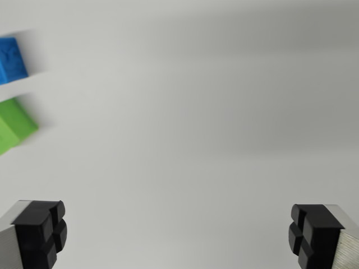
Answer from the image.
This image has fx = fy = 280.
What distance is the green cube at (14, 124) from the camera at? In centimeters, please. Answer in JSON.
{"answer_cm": 36.5}
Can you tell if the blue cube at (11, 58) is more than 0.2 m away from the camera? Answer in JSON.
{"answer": true}
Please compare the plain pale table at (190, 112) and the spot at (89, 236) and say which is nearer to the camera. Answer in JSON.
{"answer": "plain pale table at (190, 112)"}
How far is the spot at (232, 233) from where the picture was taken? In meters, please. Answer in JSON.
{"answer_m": 0.459}
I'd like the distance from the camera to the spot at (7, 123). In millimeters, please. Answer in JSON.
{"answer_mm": 354}
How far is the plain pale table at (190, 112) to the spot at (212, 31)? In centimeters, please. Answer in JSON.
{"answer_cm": 11.0}
